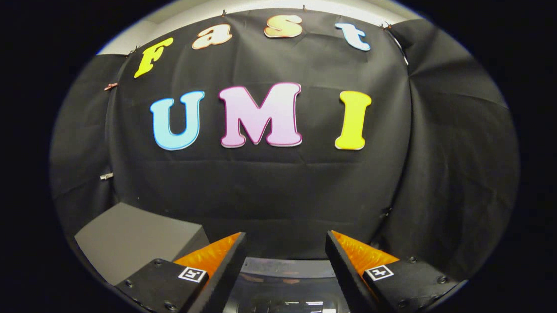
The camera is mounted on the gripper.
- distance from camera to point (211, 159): 68.9 cm
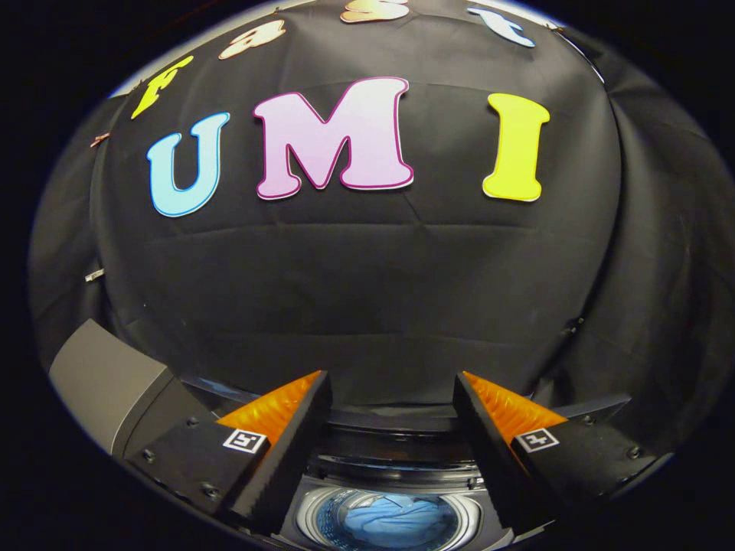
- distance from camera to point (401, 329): 62.6 cm
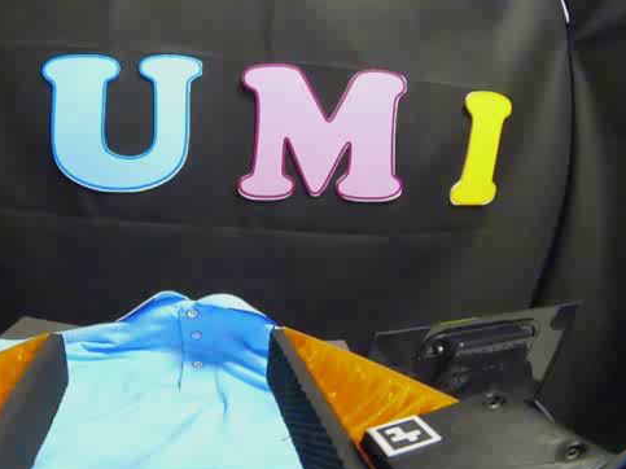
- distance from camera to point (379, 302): 97.3 cm
